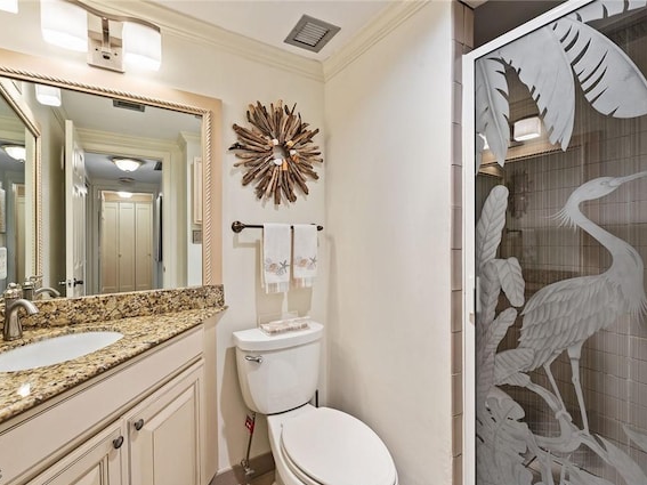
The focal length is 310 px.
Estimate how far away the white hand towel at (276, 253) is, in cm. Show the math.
Edge pixels: (276, 223), (274, 293)
True size: about 36.8 cm
Size in the image = sqrt((276 - 274)^2 + (293 - 223)^2) = 70 px
Distance from the camera = focal length * true size / size in the image = 310 * 36.8 / 70 = 163.0 cm
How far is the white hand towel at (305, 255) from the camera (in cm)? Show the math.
Edge pixels: (305, 224), (304, 287)
True size: about 34.6 cm
Size in the image = sqrt((305 - 304)^2 + (287 - 224)^2) = 63 px
Distance from the camera = focal length * true size / size in the image = 310 * 34.6 / 63 = 170.3 cm
